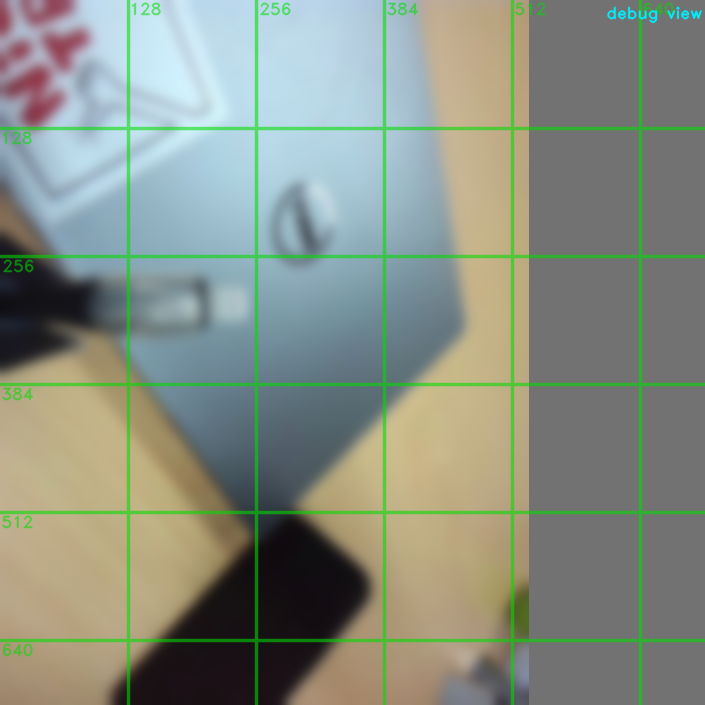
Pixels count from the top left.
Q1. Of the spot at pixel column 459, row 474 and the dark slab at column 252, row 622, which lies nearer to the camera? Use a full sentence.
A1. Out of the spot at pixel column 459, row 474 and the dark slab at column 252, row 622, closest to the camera is the dark slab at column 252, row 622.

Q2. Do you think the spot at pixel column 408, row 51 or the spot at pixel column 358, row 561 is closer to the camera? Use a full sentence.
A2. In the comparison between the spot at pixel column 408, row 51 and the spot at pixel column 358, row 561, the closer to the camera is the spot at pixel column 408, row 51.

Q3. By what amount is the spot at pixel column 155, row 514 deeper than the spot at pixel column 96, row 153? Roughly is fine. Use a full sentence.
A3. The depth of the spot at pixel column 155, row 514 exceeds that of the spot at pixel column 96, row 153 by 0.10 metres.

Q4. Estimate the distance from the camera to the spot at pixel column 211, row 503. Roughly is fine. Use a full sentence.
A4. From the lens, the spot at pixel column 211, row 503 is about 0.31 metres away.

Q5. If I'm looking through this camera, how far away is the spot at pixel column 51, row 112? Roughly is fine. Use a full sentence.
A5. In camera coordinates, the spot at pixel column 51, row 112 has a depth of 0.18 metres.

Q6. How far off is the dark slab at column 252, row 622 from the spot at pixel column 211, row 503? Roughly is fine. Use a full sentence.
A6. Between the spot at pixel column 211, row 503 and the dark slab at column 252, row 622, the distance is 0.07 metres.

